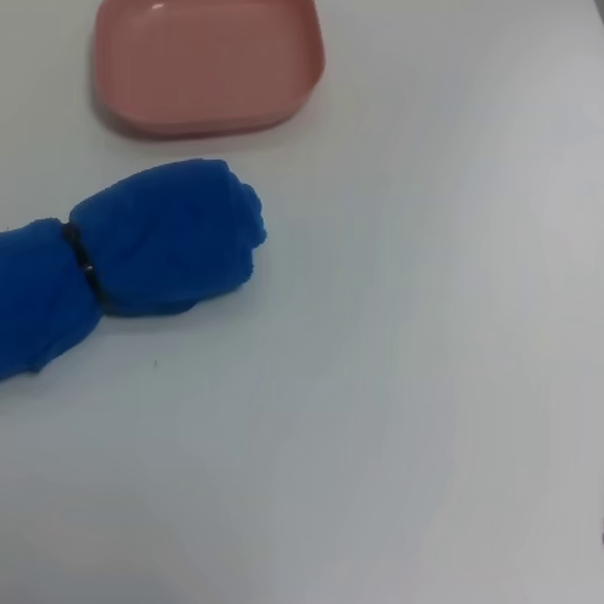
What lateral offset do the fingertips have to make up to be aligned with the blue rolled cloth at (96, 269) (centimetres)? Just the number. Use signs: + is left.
6.4
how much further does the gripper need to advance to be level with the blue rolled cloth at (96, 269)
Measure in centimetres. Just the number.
27.1
